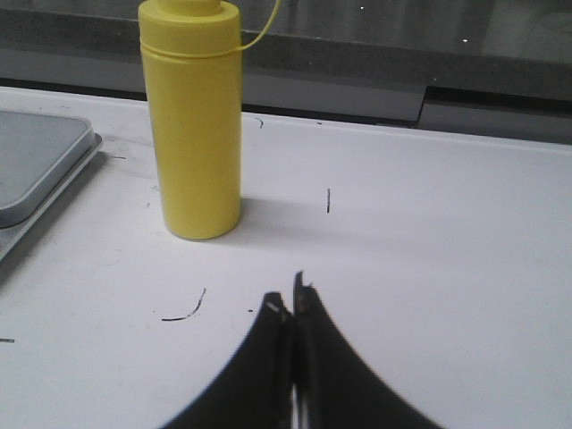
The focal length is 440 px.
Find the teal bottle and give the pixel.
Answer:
Can't see any teal bottle
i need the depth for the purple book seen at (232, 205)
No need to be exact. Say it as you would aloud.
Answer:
Not in frame
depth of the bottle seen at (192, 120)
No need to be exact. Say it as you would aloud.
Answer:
Two hundred seventy-nine millimetres
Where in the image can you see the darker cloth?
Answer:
Darker cloth not found
